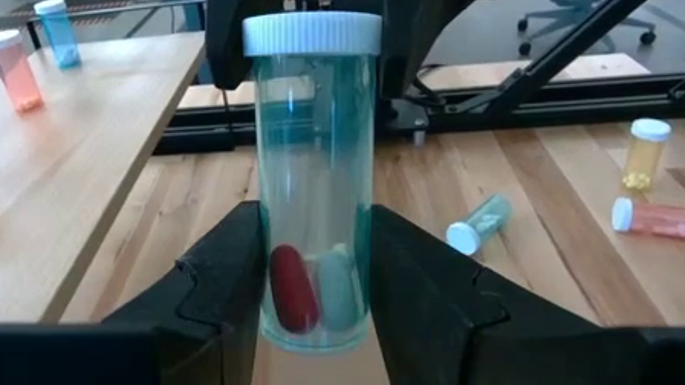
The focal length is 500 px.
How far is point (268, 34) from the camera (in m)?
0.090
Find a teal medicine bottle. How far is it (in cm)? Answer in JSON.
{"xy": [309, 182], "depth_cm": 9.3}
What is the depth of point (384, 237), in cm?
8.8
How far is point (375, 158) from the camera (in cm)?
53.0
